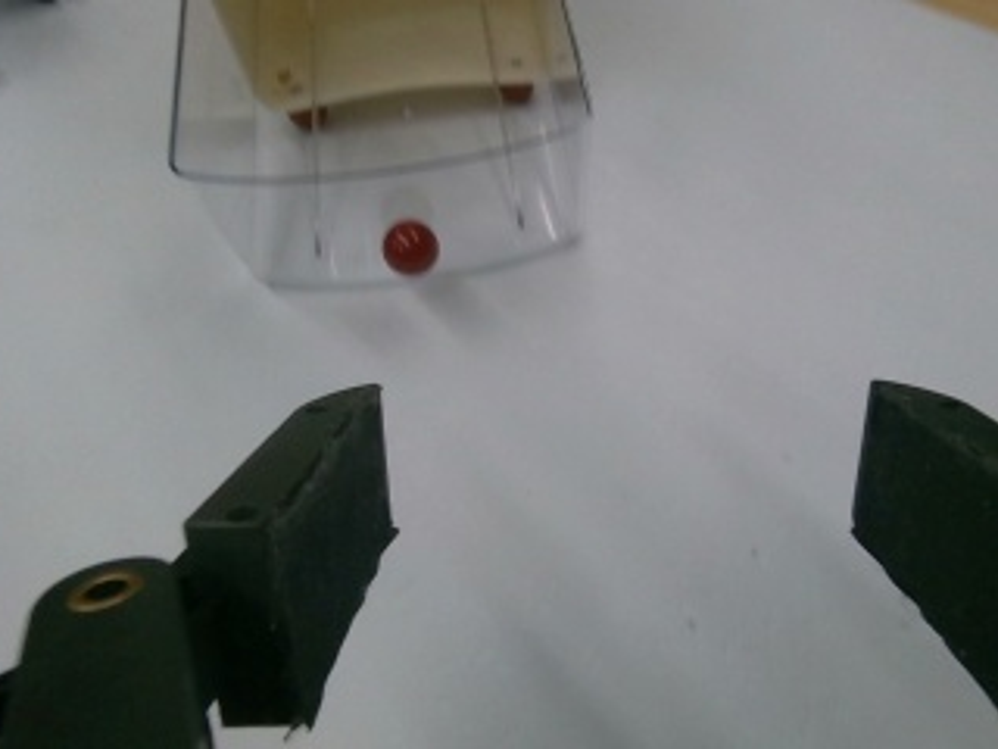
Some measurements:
> Would a ruler show the red knob at pixel column 410, row 248 as wider than 0.032 m? True or false?
false
